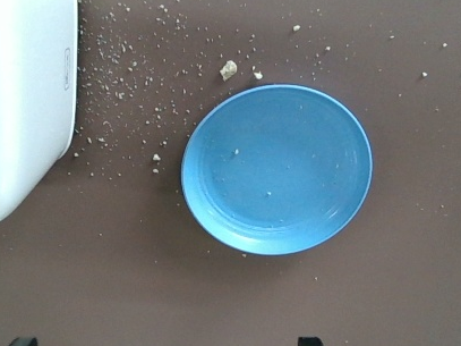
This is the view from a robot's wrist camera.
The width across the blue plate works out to 8 in.
